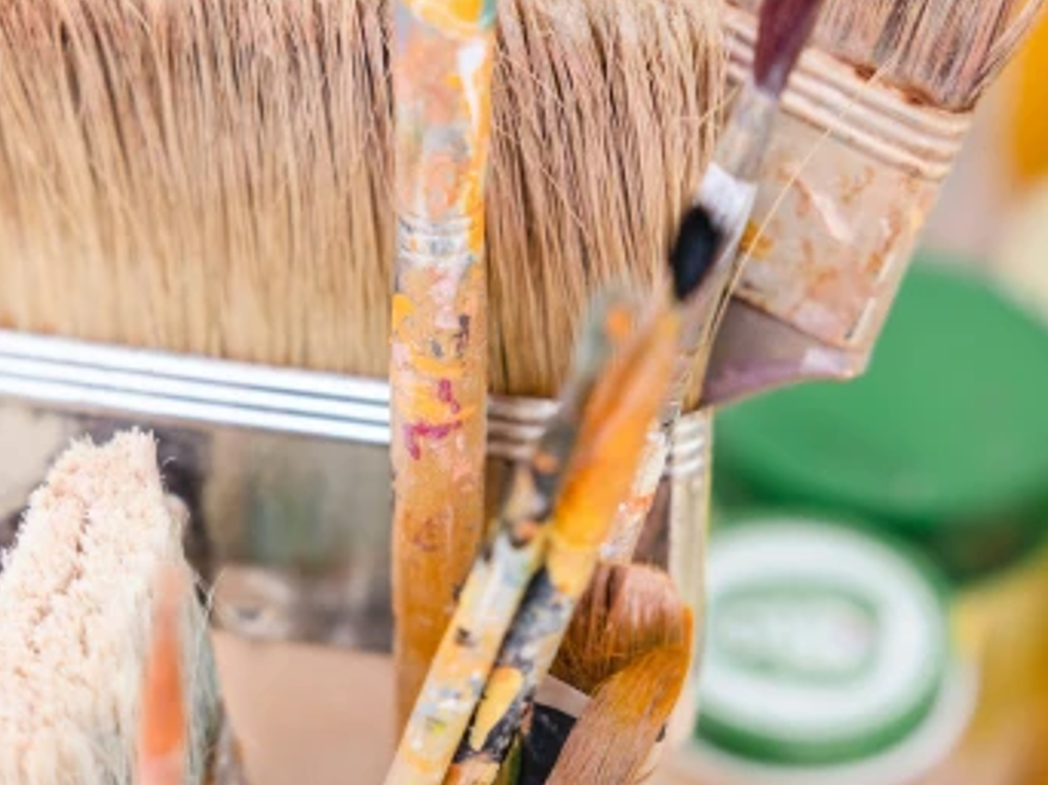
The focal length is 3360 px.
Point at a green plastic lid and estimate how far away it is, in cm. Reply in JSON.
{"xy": [819, 645], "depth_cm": 59.0}
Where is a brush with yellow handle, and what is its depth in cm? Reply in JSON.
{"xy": [436, 179], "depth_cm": 38.1}
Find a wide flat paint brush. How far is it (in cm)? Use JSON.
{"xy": [75, 277], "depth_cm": 43.6}
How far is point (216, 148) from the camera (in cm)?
42.2
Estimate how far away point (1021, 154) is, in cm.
78.1
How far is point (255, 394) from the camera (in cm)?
43.1
